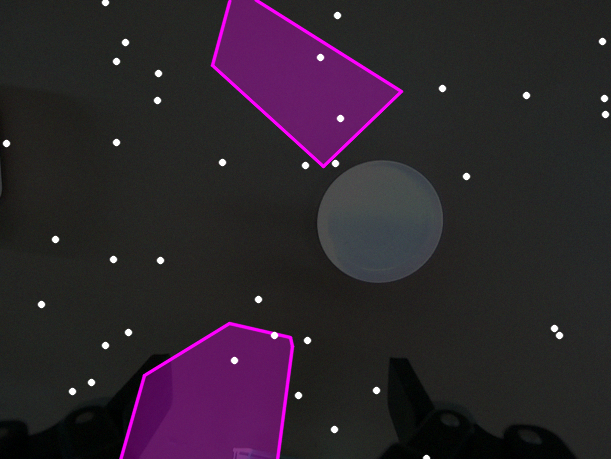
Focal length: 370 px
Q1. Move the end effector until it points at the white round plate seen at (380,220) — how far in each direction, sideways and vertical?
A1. 0.125 meters right, 0.029 meters up

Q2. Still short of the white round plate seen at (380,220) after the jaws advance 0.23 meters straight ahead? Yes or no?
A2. yes

